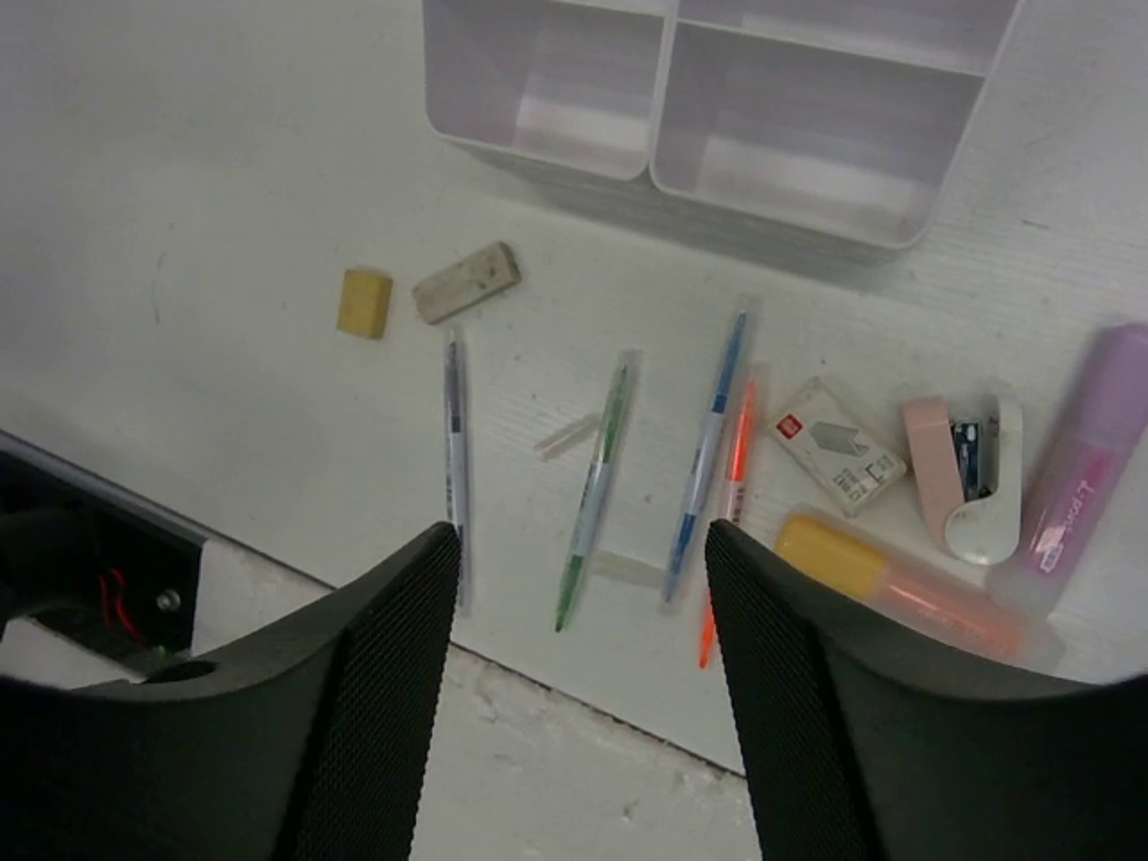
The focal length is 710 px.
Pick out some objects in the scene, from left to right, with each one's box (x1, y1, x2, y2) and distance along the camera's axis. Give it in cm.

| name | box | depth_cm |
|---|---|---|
| yellow eraser | [337, 269, 393, 339] | 35.9 |
| gray eraser | [413, 242, 520, 325] | 33.4 |
| white plastic organizer tray | [423, 0, 1021, 248] | 26.3 |
| green pen | [556, 350, 639, 631] | 33.9 |
| blue pen | [662, 301, 750, 604] | 31.5 |
| orange pen | [700, 378, 757, 669] | 31.3 |
| small white box | [770, 378, 908, 517] | 29.2 |
| pink stapler | [902, 393, 1022, 565] | 27.0 |

